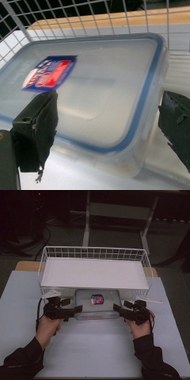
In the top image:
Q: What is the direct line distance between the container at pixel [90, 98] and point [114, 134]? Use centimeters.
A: Approximately 3.8 cm
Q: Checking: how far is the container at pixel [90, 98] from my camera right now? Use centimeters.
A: Approximately 13.7 cm
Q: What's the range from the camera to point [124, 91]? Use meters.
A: Approximately 0.132 m
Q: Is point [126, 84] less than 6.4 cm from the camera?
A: No
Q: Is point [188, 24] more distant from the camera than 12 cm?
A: Yes
